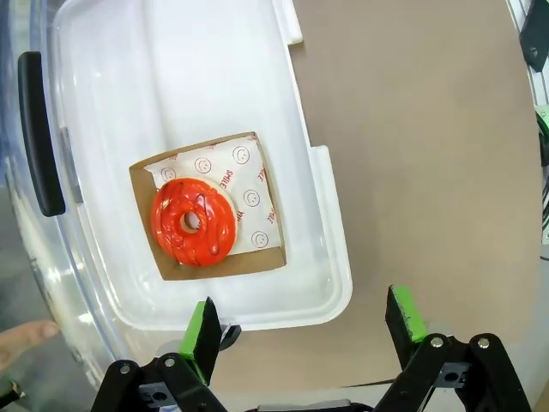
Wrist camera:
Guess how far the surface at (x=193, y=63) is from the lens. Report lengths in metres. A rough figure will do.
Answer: 0.29 metres.
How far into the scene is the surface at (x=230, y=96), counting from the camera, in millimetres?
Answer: 293 millimetres.
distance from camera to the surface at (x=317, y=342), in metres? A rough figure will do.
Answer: 0.35 metres.
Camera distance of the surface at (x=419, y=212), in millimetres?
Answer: 296 millimetres.
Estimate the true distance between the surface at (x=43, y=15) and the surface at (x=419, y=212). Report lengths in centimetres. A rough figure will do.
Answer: 56 centimetres.
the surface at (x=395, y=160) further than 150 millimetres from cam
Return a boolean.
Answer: True
